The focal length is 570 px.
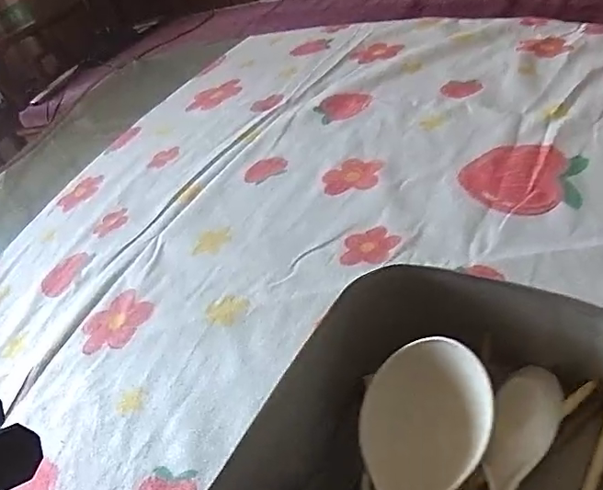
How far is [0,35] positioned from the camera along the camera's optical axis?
1.585m

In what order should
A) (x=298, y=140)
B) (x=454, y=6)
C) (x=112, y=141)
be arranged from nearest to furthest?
(x=298, y=140) → (x=112, y=141) → (x=454, y=6)

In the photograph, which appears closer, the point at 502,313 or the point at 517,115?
the point at 502,313

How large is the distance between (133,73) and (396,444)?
81.1cm

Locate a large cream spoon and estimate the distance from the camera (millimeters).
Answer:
(423,412), 193 millimeters

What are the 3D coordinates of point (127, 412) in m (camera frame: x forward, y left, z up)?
(0.292, 0.098, -0.088)

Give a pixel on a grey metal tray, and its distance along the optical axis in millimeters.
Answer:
[267, 430], 193 millimeters

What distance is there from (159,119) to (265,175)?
25.0 cm

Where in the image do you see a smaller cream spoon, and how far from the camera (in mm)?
(529,403), 201 mm

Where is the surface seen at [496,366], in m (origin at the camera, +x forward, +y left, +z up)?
(0.229, -0.084, -0.050)

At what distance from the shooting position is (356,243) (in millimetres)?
336

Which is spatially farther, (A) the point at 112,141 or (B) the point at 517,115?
(A) the point at 112,141

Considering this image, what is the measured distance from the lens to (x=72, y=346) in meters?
0.357

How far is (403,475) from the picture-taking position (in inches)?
7.33

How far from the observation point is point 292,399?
204 millimetres

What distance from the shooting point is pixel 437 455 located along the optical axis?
18.3 cm

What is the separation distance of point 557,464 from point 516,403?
0.030 m

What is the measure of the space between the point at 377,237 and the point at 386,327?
0.334 feet

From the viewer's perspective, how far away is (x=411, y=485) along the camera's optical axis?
183mm

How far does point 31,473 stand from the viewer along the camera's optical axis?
14.6cm
